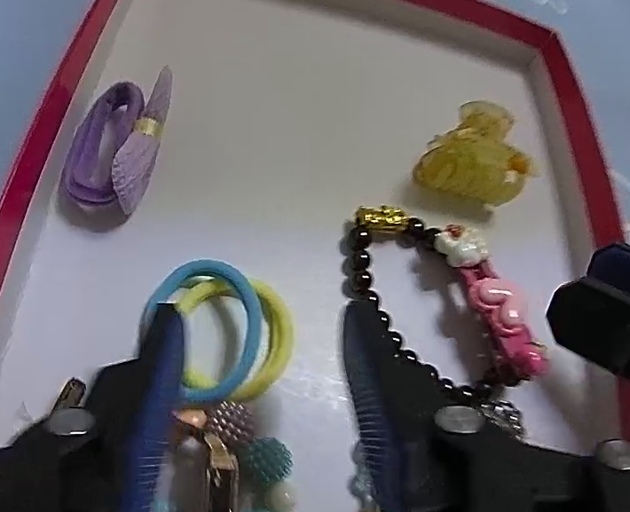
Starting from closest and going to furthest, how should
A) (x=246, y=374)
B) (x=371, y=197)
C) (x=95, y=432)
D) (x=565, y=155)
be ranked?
(x=95, y=432) < (x=246, y=374) < (x=371, y=197) < (x=565, y=155)

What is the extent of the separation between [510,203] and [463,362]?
0.075 metres

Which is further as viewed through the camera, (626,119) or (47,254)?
(626,119)

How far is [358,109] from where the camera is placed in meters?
0.214

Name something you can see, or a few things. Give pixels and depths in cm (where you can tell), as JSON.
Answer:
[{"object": "pink hair clip", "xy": [499, 313], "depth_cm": 17.0}, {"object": "colourful bead bracelet", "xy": [268, 504]}, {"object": "black bead bracelet", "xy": [366, 273]}, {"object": "red-rimmed white tray", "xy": [12, 197], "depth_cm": 13.2}, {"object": "purple bow", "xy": [122, 149], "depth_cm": 14.9}]

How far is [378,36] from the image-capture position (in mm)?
235

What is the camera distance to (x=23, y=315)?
0.142 m

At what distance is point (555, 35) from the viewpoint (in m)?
0.246

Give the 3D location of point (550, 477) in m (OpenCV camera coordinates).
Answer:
(0.036, 0.035, 0.074)

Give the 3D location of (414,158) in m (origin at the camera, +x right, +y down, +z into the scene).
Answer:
(0.040, -0.038, 0.212)

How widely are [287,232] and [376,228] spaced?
31 millimetres

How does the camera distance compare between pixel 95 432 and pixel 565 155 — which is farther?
pixel 565 155

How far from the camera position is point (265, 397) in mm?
155

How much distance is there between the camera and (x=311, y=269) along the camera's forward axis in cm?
17.8

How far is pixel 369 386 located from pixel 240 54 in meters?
0.157

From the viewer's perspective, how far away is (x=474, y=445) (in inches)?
3.04

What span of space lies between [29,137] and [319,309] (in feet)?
0.335

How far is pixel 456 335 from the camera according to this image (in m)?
0.182
